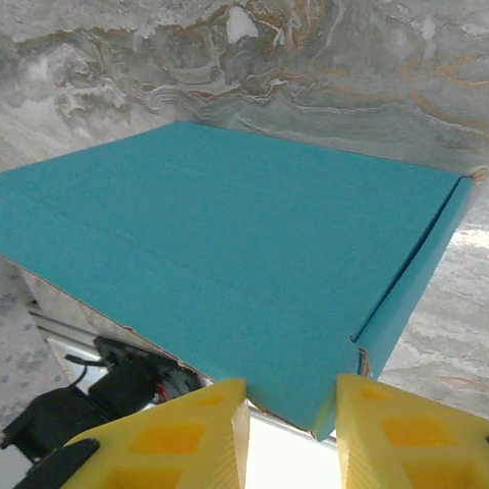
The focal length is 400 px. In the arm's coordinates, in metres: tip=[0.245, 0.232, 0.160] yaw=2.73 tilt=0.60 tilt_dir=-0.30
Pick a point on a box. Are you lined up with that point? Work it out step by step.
Box: pixel (274, 262)
Going straight down, the gripper lands at: (293, 395)
Gap right in the picture: about -0.031 m
Gap up in the picture: about 0.007 m
Picture right, in the arm's axes = (cos(yaw), sin(yaw)) = (cos(2.73), sin(2.73)) = (-0.916, 0.400)
Picture up, in the arm's axes = (-sin(yaw), cos(yaw)) = (-0.400, -0.916)
Move = gap right * picture right + gap up * picture up = -0.031 * (-0.916, 0.400) + 0.007 * (-0.400, -0.916) = (0.026, -0.019) m
Target = tip + move = (0.245, 0.232) + (0.026, -0.019) = (0.271, 0.213) m
Length of the move = sqrt(0.026^2 + (-0.019)^2) = 0.032 m
Lined up (within 0.02 m)? 0.032 >= 0.02, so no
